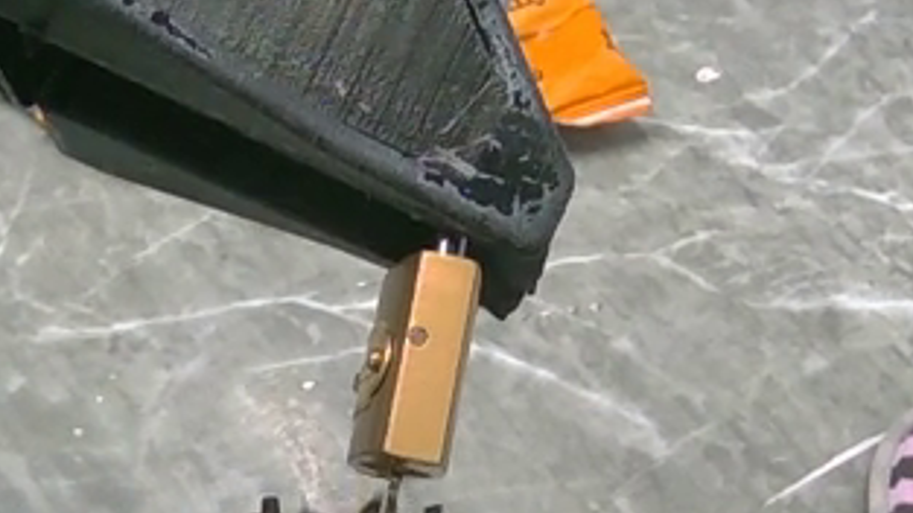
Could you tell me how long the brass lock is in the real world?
2.9cm
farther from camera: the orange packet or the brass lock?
the orange packet
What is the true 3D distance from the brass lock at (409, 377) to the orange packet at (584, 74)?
38.3cm
